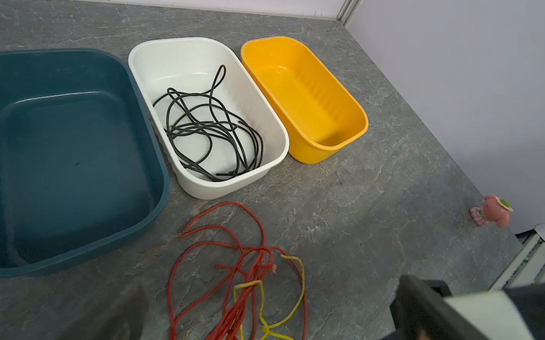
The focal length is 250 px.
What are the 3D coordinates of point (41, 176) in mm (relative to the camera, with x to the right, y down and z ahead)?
(-264, 7, 286)

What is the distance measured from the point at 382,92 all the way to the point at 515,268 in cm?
42.4

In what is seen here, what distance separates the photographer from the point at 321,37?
0.689 meters

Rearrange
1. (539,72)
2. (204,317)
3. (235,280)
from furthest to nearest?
(539,72) > (235,280) > (204,317)

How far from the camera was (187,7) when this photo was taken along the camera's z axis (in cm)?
56.0

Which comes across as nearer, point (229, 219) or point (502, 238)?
point (229, 219)

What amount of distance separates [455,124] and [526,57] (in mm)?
172

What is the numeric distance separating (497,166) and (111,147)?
0.762m

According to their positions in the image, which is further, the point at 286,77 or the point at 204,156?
the point at 286,77

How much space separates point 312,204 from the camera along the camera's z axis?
1.334 feet

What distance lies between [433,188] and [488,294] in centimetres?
52.1

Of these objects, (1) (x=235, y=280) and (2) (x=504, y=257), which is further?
(2) (x=504, y=257)

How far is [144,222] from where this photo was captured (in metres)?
0.246

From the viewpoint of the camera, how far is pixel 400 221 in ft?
1.500

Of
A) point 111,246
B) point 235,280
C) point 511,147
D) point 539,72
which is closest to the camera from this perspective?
point 111,246

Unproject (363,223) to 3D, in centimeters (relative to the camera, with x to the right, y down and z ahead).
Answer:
(14.7, 7.9, 42.4)

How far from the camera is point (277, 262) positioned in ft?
1.127

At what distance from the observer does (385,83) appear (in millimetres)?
680

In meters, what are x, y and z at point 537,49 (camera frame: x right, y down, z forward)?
(0.520, -0.223, 0.496)

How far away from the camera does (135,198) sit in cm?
31.3

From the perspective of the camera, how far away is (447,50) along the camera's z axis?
610 millimetres

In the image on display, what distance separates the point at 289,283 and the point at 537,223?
1.952 ft

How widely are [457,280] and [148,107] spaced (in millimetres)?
531
